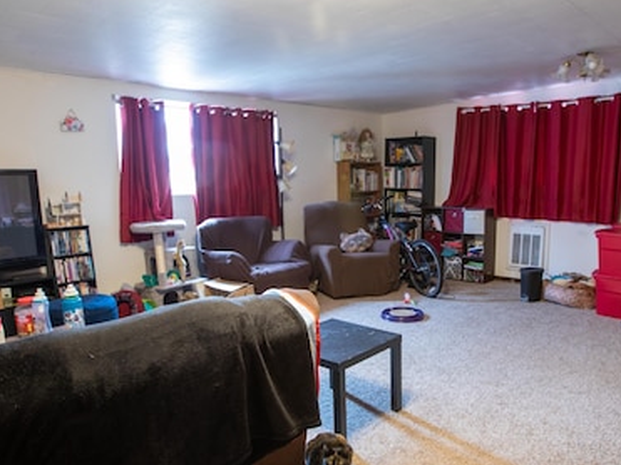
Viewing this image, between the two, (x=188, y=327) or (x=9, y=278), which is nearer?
(x=188, y=327)

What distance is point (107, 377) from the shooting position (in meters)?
1.19

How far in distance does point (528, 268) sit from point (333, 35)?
320 cm

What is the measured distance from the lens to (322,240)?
5430 millimetres

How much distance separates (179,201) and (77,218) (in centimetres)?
101

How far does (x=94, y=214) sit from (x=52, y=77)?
44.3 inches

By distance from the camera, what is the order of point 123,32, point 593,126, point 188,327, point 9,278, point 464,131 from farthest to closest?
point 464,131, point 593,126, point 9,278, point 123,32, point 188,327

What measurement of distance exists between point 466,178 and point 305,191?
1.94m

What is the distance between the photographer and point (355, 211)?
5.59 metres

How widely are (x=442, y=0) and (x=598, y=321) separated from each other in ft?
9.68

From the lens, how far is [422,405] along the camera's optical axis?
248 centimetres

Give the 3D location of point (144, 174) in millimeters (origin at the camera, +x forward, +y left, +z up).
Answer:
(4526, 1487, 513)

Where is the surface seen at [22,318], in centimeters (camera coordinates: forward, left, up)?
(354, 202, -63)

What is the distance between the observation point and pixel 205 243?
4.66 meters

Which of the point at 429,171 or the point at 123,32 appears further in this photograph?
the point at 429,171

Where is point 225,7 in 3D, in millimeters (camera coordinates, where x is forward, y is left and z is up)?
(2499, 412, 1126)

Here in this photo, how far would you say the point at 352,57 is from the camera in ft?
11.4

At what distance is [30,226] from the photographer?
151 inches

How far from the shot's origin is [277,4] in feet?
8.01

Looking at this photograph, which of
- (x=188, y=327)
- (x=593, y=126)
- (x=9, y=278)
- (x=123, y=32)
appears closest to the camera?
(x=188, y=327)

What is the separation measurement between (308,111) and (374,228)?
1663mm

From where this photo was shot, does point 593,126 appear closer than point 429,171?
Yes

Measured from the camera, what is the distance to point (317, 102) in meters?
5.61
